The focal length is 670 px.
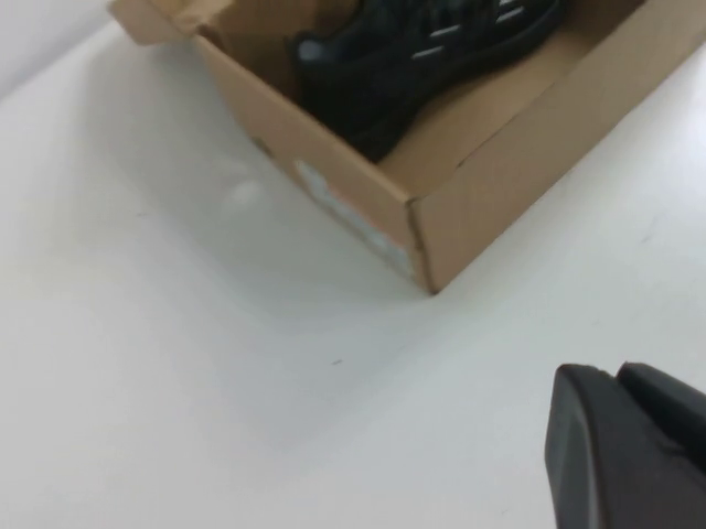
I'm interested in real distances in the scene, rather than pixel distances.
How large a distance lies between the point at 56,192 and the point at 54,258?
0.068 metres

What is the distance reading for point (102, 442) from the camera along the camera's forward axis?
0.484m

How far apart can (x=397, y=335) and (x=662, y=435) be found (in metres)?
0.386

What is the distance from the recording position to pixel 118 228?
56.3 cm

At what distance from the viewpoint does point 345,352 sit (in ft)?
1.543

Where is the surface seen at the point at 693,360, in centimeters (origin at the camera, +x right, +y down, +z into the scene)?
(21.2, 5.0, 41.6)

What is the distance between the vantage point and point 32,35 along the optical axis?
658mm

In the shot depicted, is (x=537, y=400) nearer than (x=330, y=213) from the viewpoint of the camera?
Yes

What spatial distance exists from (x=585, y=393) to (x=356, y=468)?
0.357 meters

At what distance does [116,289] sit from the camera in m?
0.537

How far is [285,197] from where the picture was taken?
53.9cm

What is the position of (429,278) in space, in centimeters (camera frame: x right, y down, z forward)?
(5.3, -0.1, 44.3)

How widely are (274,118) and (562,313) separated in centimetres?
23.1

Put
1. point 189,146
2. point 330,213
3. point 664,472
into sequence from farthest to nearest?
point 189,146 > point 330,213 > point 664,472

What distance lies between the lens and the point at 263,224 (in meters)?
0.533

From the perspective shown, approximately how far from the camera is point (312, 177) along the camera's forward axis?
475mm

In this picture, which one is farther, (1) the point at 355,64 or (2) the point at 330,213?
(2) the point at 330,213

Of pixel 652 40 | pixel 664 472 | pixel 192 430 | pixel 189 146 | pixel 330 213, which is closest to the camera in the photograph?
pixel 664 472

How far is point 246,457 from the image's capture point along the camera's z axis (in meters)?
0.454

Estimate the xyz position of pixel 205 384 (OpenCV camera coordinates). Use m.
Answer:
(-0.103, 0.076, 0.484)

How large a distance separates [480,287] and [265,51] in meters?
0.238

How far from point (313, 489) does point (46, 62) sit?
51.4cm

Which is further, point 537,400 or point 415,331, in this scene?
point 415,331
